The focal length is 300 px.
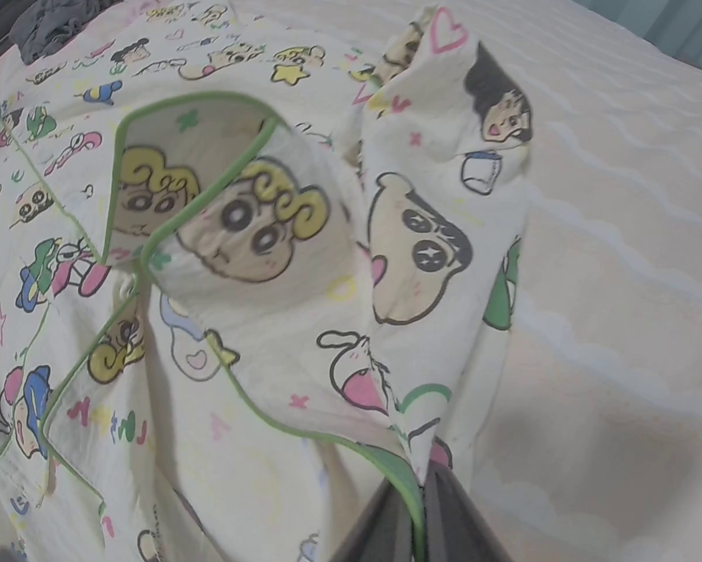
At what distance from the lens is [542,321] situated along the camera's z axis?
0.120 metres

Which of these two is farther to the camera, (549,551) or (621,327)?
(621,327)

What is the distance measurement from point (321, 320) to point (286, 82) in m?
0.168

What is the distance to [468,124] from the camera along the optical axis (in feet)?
0.457

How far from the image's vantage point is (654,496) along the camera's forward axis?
2.66 inches

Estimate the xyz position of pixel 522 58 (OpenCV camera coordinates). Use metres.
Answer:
(0.172, -0.250, 0.253)

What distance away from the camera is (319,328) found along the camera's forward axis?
4.58 inches

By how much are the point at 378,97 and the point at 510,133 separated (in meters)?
0.080

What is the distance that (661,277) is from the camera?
114 millimetres

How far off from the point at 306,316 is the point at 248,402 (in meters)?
0.043

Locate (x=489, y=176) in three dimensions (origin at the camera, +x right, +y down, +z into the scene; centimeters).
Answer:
(6.9, -5.5, 14.0)

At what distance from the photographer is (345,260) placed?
11.9 centimetres

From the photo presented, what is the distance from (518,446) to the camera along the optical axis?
99 mm

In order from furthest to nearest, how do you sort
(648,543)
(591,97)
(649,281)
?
(591,97), (649,281), (648,543)

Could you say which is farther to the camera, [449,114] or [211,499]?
[449,114]

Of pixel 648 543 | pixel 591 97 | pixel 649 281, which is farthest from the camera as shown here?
pixel 591 97

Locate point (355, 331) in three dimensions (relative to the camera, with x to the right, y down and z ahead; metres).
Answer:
(0.002, 0.019, 0.115)

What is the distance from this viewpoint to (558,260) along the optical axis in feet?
0.442

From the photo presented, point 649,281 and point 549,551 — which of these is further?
point 649,281

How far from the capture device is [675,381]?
0.088 metres

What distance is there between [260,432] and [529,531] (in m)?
0.118

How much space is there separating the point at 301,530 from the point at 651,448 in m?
0.157

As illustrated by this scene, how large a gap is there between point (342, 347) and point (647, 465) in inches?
5.81
